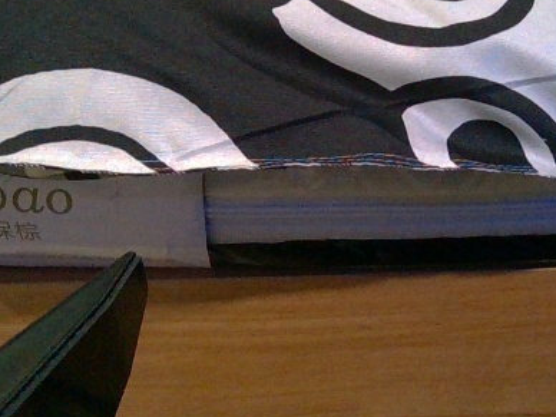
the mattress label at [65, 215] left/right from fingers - Left 115 mm
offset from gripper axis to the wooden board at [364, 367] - Right 13 mm; down 160 mm
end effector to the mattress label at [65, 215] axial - 117 mm
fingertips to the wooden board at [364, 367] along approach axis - 114 mm
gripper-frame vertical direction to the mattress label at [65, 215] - Down
